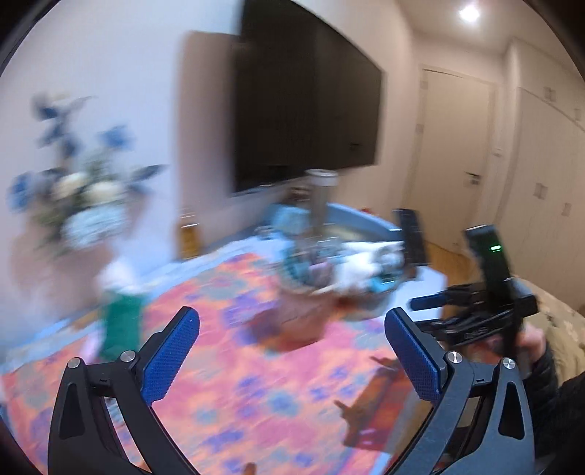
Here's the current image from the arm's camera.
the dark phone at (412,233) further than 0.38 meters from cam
yes
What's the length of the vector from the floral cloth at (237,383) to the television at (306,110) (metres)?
The distance is about 0.661 meters.
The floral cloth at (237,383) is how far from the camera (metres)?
It's about 0.277 meters away.
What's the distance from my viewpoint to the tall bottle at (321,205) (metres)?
I'd estimate 0.596 meters.
